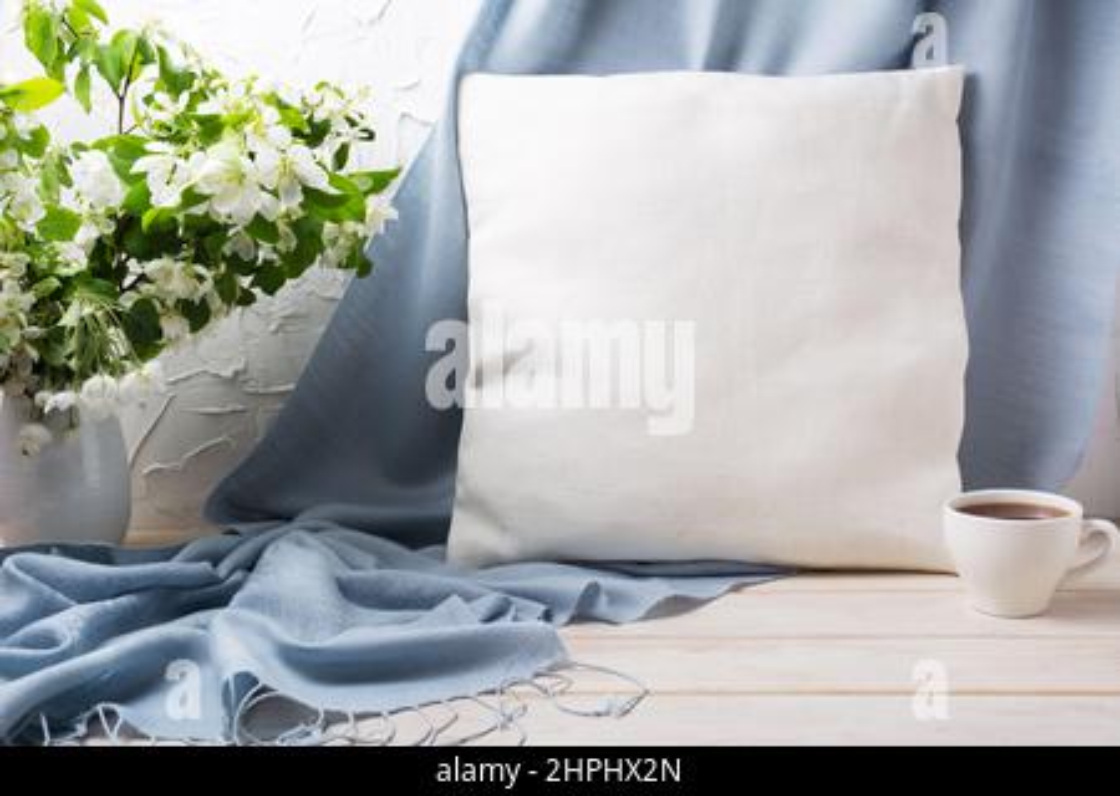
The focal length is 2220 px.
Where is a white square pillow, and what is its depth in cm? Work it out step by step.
Position in the image: (713, 314)
Edge pixels: (459, 458), (956, 195)
Size in pixels = √((956 − 459)² + (458 − 195)²) = 562 px
True size ≈ 41.4 cm
Depth = focal length × true size ÷ size in pixels = 2220 × 41.4 ÷ 562 = 163.5 cm
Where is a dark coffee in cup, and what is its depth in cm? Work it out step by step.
Position in the image: (1014, 511)
Edge pixels: (959, 508), (1066, 513)
Size in pixels = √((1066 − 959)² + (513 − 508)²) = 107 px
True size ≈ 7.6 cm
Depth = focal length × true size ÷ size in pixels = 2220 × 7.6 ÷ 107 = 157.7 cm
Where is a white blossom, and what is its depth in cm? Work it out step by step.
Position in the image: (232, 185)
Edge pixels: (202, 152), (262, 215)
Size in pixels = √((262 − 202)² + (215 − 152)²) = 87 px
True size ≈ 5.9 cm
Depth = focal length × true size ÷ size in pixels = 2220 × 5.9 ÷ 87 = 150.6 cm
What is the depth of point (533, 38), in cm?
173.4
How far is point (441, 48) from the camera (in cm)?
178.5
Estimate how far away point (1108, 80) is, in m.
1.716
